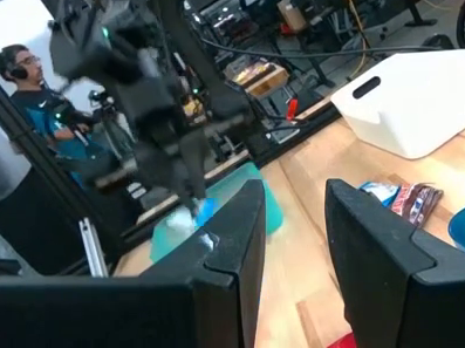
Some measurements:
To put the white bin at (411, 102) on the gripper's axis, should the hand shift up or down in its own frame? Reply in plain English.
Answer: Shift down.
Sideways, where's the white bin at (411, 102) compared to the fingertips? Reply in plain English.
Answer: Probably 15.6 centimeters to the right.
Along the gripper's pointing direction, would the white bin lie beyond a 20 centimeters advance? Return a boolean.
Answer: true
